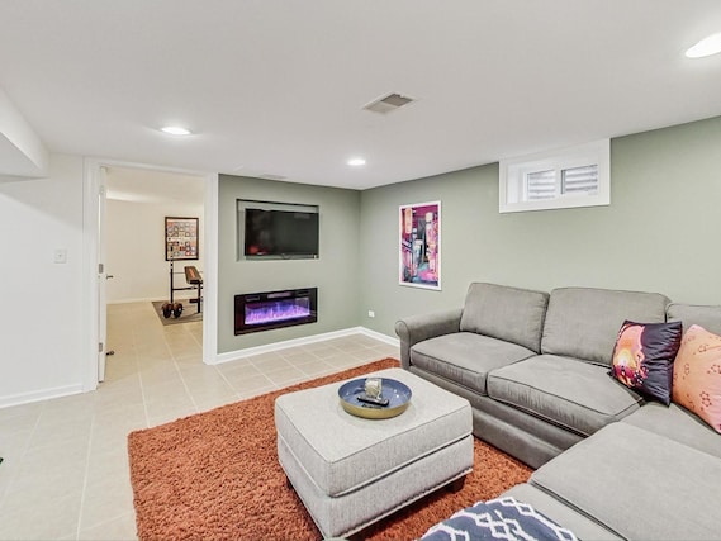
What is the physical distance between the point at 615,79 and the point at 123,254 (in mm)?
8929

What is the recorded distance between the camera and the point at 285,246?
4.58 meters

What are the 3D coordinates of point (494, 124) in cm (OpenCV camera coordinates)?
(93, -101, 242)

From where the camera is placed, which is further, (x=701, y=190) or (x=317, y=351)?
(x=317, y=351)

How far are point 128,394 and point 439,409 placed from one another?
287 cm

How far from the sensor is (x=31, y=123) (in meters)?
2.35

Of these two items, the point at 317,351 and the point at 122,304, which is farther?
the point at 122,304

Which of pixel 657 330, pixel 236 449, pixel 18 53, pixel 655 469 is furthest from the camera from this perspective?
pixel 236 449

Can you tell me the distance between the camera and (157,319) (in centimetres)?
632

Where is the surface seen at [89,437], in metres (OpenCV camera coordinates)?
(-1.90, 1.17, 2.49)

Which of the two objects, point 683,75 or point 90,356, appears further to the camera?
point 90,356

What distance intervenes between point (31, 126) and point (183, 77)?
1485 mm

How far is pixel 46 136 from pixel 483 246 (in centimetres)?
382

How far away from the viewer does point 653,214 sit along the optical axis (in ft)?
8.20

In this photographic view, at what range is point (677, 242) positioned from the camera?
2.40m

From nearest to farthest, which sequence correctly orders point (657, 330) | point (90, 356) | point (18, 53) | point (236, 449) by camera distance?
point (18, 53)
point (657, 330)
point (236, 449)
point (90, 356)

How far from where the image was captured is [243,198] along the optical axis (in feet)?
13.9

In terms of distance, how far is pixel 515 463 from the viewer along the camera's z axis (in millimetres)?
2157

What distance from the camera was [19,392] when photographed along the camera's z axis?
9.93 feet

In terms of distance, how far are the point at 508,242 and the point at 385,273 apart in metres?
1.85

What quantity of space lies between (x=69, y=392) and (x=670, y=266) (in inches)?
196

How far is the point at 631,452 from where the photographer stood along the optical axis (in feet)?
4.51

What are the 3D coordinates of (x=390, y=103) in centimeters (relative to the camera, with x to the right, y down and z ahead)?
(18, -98, 205)
